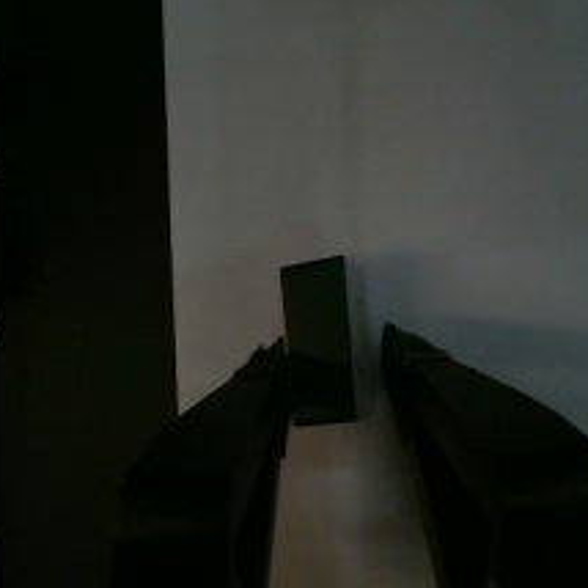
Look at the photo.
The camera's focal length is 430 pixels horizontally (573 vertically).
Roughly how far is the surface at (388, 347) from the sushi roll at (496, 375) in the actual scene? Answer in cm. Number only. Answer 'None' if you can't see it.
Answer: None
From the camera's viewpoint, is the surface at (479, 166) closer in than the surface at (97, 273)? Yes or no?
Answer: yes
Give me the range from the camera to the surface at (61, 108). Answer in cm. Number only.
Answer: 20.0
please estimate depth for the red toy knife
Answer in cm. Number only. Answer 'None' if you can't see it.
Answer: None
